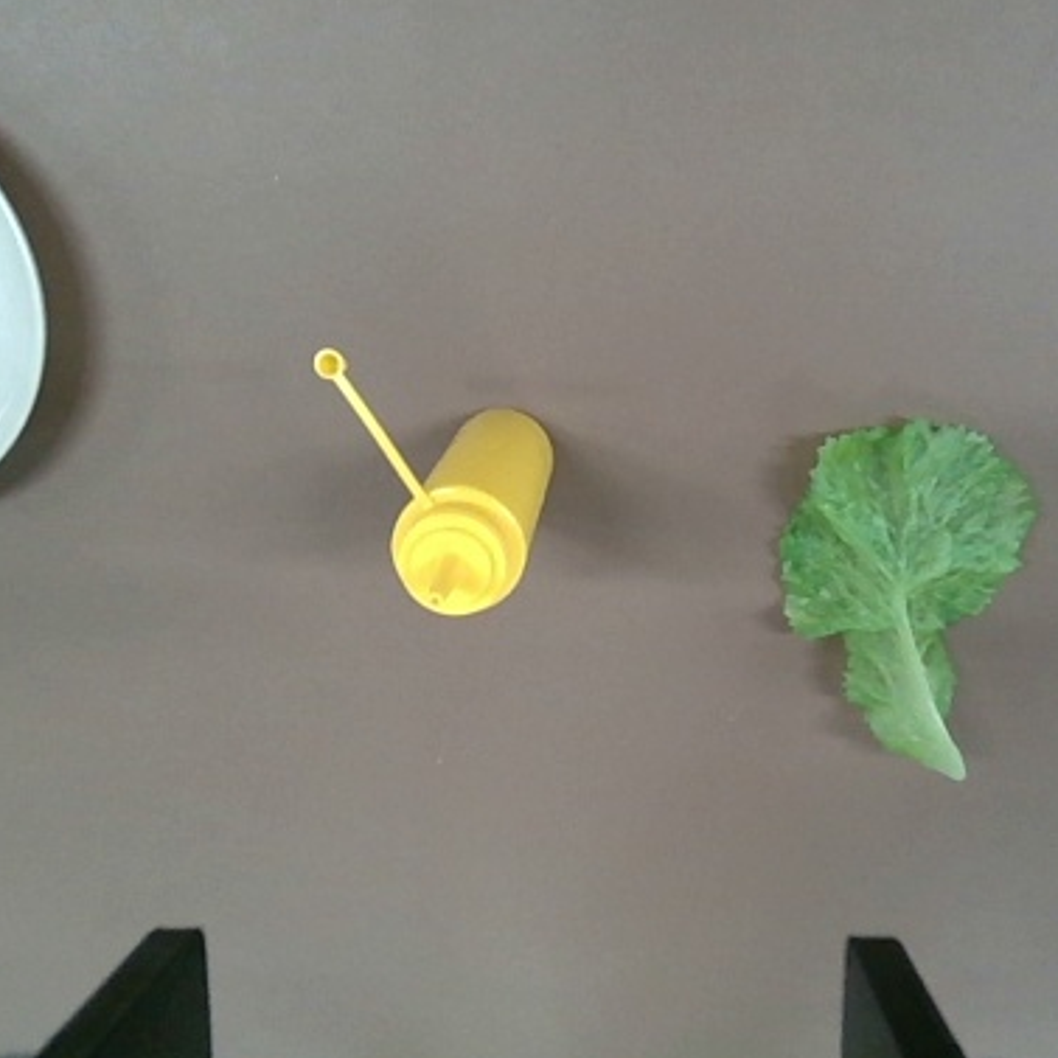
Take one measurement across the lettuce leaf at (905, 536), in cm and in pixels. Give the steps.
True span: about 14.1 cm
Endpoints: (858, 708), (936, 424)
Span in pixels = sqrt((936 - 858)^2 + (708 - 424)^2) = 295 px
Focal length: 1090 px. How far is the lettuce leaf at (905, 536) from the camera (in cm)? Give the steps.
Distance from the camera = focal length * true span / span in pixels = 1090 * 14.1 / 295 = 52.1 cm
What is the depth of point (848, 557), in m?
0.51
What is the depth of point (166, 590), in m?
0.54
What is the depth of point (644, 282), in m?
0.49
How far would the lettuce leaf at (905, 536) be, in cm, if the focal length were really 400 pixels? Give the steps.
Distance from the camera = focal length * true span / span in pixels = 400 * 14.1 / 295 = 19.1 cm
